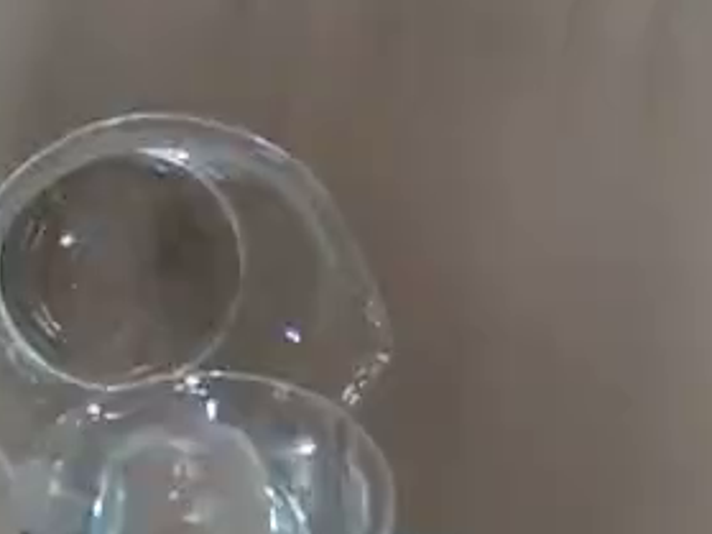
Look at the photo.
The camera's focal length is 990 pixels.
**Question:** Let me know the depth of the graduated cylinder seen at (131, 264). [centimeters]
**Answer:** 26.7

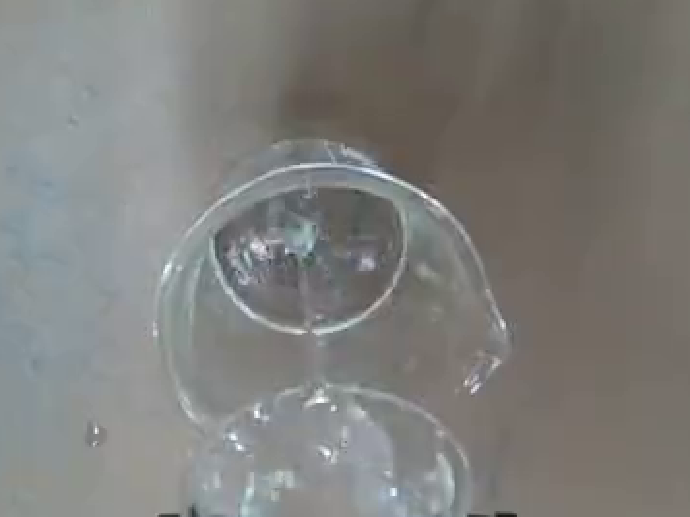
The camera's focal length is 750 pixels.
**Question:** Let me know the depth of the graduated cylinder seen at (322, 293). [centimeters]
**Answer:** 26.9

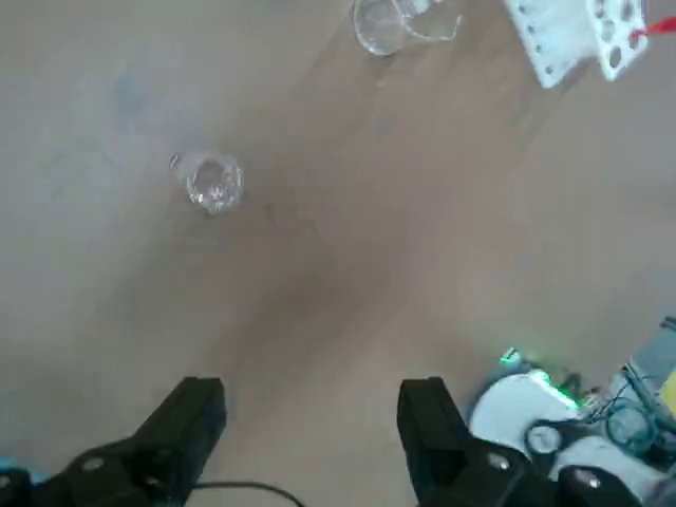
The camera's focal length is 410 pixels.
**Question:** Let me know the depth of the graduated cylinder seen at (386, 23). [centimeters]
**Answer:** 44.8

